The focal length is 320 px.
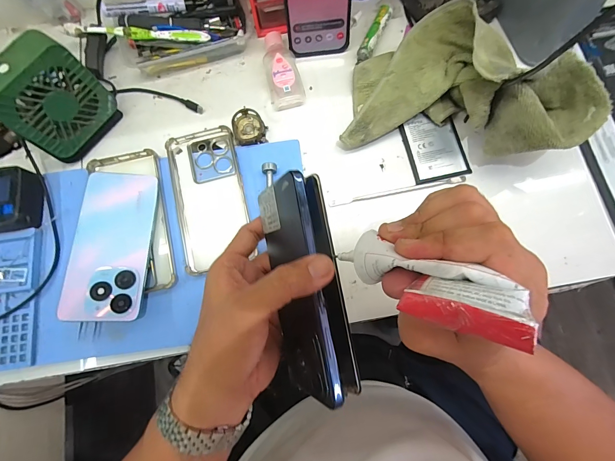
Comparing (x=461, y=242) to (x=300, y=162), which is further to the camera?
(x=300, y=162)

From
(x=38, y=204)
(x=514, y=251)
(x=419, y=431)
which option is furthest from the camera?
(x=38, y=204)

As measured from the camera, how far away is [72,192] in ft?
1.233

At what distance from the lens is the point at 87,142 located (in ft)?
1.259

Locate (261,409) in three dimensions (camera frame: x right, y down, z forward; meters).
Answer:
(-0.063, 0.245, 0.432)

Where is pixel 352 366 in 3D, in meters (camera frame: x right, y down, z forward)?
(0.031, 0.093, 0.217)

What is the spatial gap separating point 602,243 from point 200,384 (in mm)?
435

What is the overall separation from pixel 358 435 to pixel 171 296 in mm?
236

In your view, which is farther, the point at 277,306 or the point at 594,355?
the point at 594,355

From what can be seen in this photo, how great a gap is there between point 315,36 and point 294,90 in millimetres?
77

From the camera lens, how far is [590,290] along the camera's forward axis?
41.27 inches

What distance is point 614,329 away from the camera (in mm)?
1038

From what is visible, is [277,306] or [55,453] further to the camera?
[55,453]

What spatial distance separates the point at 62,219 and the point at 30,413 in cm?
24.3

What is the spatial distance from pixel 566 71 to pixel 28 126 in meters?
0.538

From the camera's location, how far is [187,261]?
0.351 metres

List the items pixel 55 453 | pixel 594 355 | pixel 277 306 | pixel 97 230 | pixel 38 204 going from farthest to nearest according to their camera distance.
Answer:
pixel 594 355 > pixel 55 453 > pixel 38 204 > pixel 97 230 > pixel 277 306

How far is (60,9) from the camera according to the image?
434 mm

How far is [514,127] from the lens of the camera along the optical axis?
31.1 cm

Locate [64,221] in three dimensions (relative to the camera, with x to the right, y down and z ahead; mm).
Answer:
(-281, -11, 366)

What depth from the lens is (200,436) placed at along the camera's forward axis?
219 millimetres

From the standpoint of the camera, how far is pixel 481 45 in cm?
30.9

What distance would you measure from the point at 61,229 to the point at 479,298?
1.393 ft
